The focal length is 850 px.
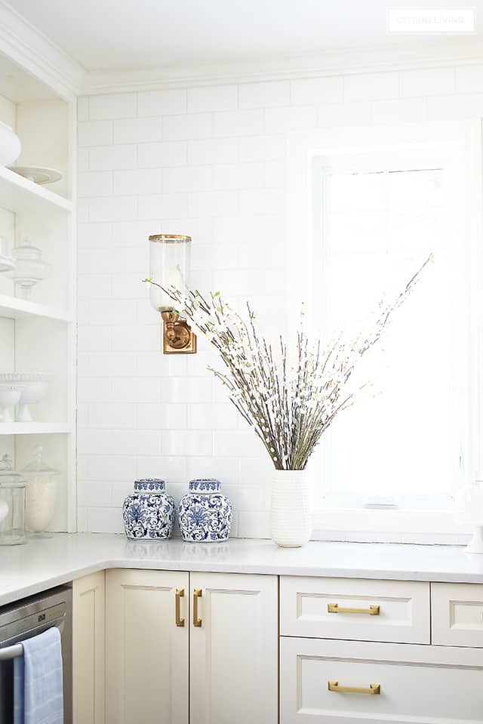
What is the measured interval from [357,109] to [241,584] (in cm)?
182

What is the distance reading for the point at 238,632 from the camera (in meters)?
2.70

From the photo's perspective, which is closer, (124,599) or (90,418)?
(124,599)

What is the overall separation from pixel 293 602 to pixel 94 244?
1668 mm

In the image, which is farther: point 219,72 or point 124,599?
point 219,72

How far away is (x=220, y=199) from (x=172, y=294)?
1.52 feet

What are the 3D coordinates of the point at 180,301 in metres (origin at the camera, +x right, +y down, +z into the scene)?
(-0.23, -0.22, 3.14)

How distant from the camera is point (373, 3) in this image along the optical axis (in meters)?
2.85

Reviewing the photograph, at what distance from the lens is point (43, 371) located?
3451mm

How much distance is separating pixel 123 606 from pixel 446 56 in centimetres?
229

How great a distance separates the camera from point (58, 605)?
251 cm

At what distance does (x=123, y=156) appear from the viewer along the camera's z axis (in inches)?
136

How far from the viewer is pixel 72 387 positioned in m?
3.44

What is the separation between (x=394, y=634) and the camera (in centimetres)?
260

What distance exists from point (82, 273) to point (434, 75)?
1.58 meters

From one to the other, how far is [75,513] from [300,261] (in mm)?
1358

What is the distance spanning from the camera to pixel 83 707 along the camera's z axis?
2.65 meters

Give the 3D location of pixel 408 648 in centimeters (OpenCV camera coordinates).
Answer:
(51, 88, 259)

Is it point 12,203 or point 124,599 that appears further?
point 12,203

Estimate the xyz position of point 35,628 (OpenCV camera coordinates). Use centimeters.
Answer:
(-58, 75, 239)

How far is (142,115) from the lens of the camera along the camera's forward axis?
3.45 metres
